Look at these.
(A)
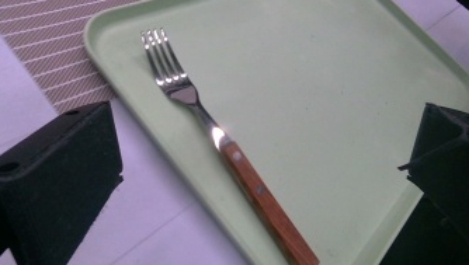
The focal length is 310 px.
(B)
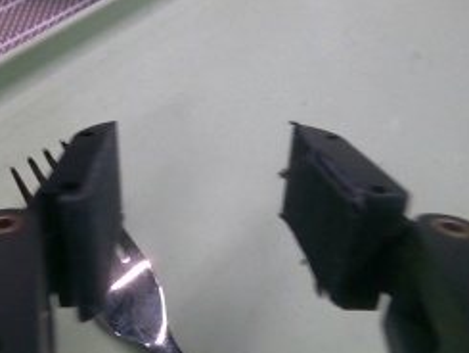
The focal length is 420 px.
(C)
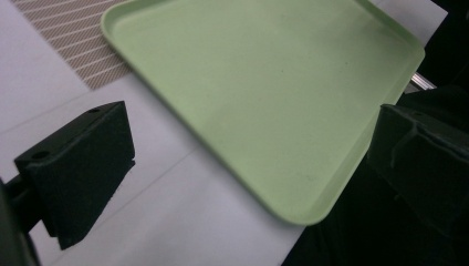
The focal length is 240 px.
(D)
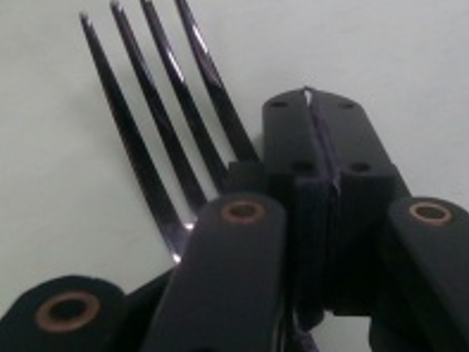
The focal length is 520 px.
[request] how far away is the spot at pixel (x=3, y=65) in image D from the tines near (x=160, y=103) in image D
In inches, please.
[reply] 1.2 in
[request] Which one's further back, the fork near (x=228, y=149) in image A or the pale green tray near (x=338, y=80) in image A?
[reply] The pale green tray
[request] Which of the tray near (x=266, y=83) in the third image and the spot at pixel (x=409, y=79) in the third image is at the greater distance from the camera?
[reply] The spot at pixel (x=409, y=79) in the third image
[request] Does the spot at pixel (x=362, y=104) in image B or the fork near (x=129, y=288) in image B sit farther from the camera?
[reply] The spot at pixel (x=362, y=104) in image B
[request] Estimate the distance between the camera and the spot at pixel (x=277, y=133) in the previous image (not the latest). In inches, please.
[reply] 8.8 in
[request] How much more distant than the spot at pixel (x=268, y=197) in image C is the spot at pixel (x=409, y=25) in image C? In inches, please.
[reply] 8.9 in
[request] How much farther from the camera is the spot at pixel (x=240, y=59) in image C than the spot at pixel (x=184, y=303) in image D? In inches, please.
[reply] 7.8 in
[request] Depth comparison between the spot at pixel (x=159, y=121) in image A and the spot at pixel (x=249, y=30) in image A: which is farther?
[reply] The spot at pixel (x=249, y=30) in image A
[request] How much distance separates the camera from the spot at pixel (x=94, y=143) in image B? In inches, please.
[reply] 3.7 in
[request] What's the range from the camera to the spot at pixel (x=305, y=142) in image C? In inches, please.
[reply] 9.0 in
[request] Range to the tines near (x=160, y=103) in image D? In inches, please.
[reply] 4.1 in
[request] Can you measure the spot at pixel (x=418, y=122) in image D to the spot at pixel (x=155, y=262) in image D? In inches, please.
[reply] 2.5 in
